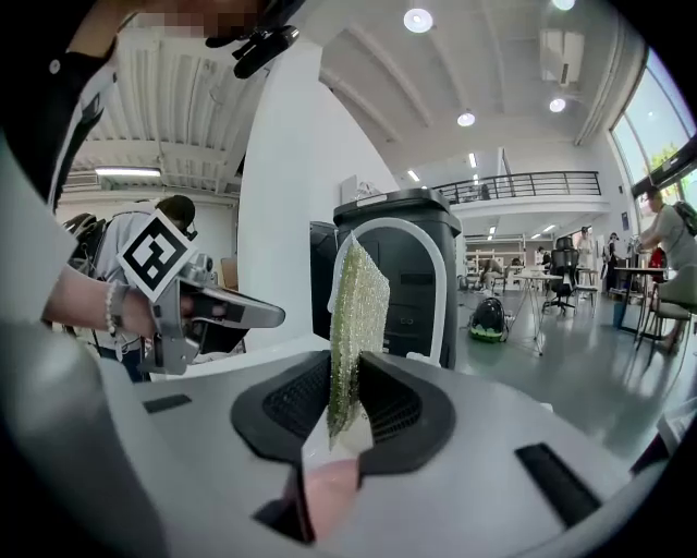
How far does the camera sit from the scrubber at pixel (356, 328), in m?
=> Maybe 0.103 metres.
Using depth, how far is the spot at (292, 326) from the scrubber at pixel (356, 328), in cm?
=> 56.7 centimetres
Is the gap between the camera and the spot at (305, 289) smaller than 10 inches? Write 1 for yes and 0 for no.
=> 0
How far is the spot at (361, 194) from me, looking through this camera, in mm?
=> Approximately 2008 millimetres.
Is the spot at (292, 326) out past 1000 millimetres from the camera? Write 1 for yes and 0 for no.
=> 0
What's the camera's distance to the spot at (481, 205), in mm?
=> It's about 4412 millimetres away.
